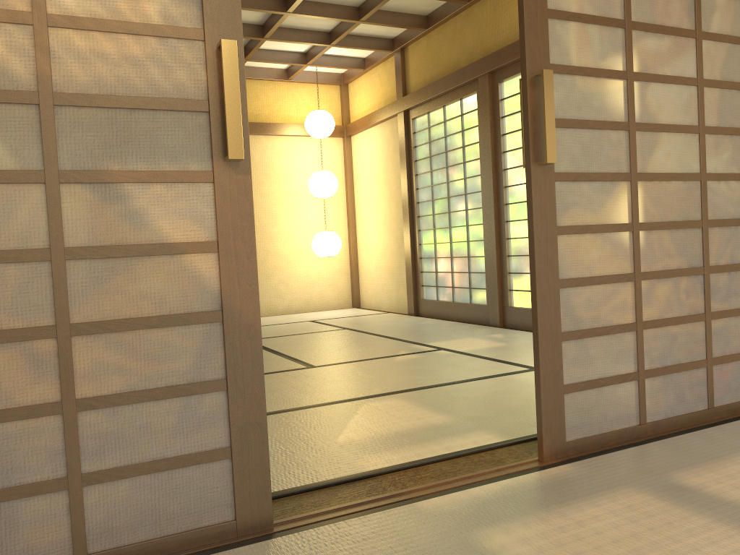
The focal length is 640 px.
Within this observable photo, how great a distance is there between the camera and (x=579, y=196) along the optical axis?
220 centimetres

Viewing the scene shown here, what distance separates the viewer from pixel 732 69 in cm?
254

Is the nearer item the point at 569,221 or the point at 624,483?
the point at 624,483

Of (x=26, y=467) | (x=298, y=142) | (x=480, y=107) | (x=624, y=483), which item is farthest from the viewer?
(x=298, y=142)

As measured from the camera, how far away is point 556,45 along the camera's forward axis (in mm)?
2150

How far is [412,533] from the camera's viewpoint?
5.42ft

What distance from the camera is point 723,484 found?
186 cm

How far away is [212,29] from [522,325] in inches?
169

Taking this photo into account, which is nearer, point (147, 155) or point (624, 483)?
point (147, 155)

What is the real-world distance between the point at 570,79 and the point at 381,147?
18.0 feet

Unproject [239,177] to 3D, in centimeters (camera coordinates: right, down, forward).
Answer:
(-34, -26, 168)

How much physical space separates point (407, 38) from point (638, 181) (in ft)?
16.2

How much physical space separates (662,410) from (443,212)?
4274mm

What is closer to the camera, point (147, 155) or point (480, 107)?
point (147, 155)

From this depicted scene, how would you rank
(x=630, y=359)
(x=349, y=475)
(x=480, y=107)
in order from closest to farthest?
(x=349, y=475)
(x=630, y=359)
(x=480, y=107)

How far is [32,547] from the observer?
149cm

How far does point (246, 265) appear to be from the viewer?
169cm

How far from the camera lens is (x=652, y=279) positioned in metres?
2.36

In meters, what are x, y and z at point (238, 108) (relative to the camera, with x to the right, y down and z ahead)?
(-0.33, -0.43, 1.63)

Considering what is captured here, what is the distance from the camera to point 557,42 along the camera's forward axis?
84.7 inches

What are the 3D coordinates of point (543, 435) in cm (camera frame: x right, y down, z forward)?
(58, 53, 213)

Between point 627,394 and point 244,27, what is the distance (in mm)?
5365

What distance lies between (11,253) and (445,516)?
1.27 m
